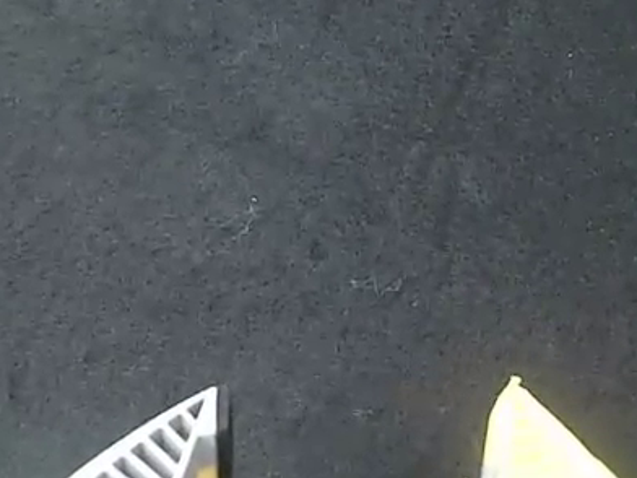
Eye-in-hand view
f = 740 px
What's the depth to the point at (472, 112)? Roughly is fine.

It's 0.24 meters away.

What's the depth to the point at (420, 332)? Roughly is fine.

It's 0.20 meters away.

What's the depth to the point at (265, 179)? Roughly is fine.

It's 0.22 meters away.

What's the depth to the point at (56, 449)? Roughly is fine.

It's 0.18 meters away.

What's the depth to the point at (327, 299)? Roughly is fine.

It's 0.20 meters away.

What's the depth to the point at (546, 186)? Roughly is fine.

It's 0.22 meters away.

